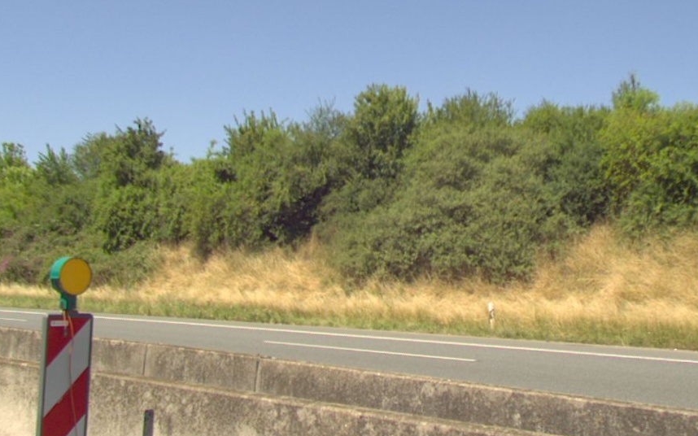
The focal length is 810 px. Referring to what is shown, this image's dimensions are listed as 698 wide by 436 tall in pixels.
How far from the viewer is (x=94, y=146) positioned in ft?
198

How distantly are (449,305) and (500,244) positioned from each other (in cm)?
545

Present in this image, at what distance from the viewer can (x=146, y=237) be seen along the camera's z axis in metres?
47.3

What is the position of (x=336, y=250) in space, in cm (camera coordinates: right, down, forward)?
(-54, 140, 3518)

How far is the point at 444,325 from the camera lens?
2449cm

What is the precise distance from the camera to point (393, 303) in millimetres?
26262

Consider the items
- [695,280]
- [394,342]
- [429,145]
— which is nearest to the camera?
[394,342]

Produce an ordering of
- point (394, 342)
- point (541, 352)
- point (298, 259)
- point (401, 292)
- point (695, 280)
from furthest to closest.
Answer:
1. point (298, 259)
2. point (401, 292)
3. point (695, 280)
4. point (394, 342)
5. point (541, 352)

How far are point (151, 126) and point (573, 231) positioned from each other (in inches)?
1257

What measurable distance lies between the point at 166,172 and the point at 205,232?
22.7ft

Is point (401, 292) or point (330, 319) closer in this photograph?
point (330, 319)

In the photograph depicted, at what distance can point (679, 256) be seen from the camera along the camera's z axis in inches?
1012

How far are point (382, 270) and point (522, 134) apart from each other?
760 cm

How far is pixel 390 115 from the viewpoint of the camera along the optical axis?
36.6 meters

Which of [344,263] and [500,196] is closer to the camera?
[500,196]

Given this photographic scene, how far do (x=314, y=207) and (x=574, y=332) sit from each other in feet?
65.6

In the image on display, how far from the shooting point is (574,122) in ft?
106

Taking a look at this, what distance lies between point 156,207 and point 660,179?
30.0 meters

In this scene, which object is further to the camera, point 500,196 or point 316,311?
point 500,196

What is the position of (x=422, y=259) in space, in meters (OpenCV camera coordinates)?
(2.87, 1.61, 31.63)

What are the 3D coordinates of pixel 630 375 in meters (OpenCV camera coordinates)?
(4.74, 2.57, 13.50)

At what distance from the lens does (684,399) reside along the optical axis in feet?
33.7

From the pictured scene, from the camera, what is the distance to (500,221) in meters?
29.5
